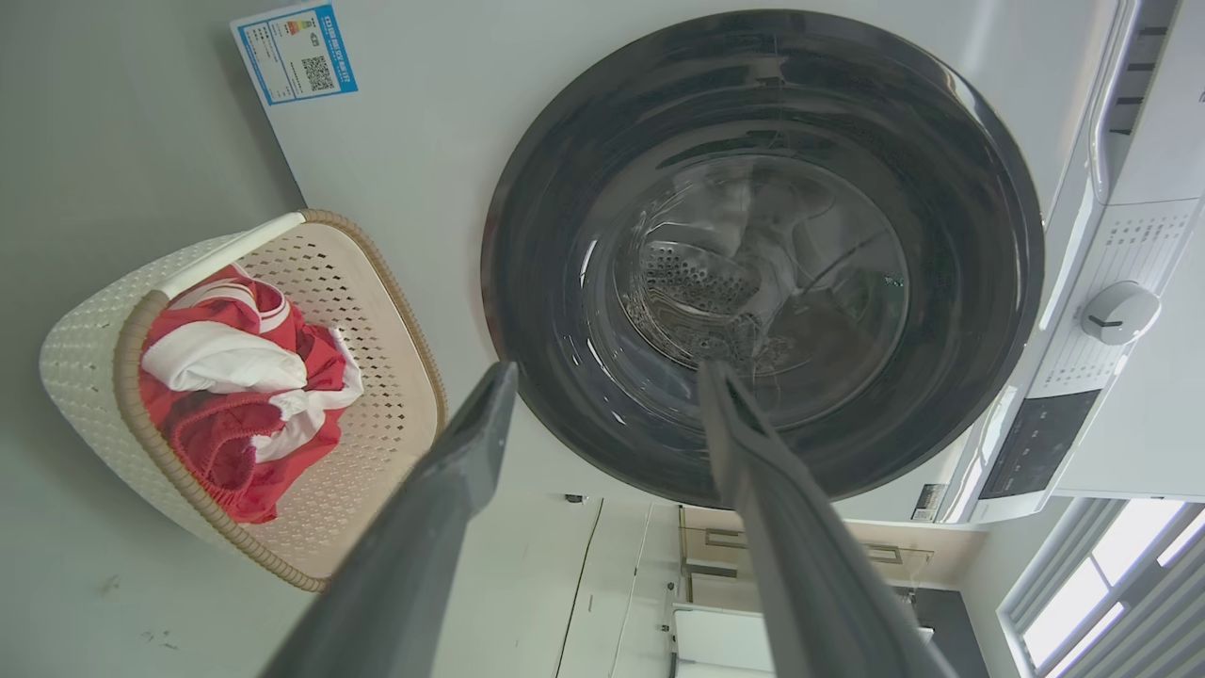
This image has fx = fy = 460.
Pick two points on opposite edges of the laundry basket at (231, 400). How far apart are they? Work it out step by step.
True size ≈ 25.8 cm
Edges: (153, 504), (359, 230)
Apparent size = sqrt((359 - 153)^2 + (504 - 230)^2) = 343 px
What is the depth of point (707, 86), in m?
0.339
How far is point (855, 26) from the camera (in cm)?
30.3
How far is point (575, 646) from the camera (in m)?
1.464
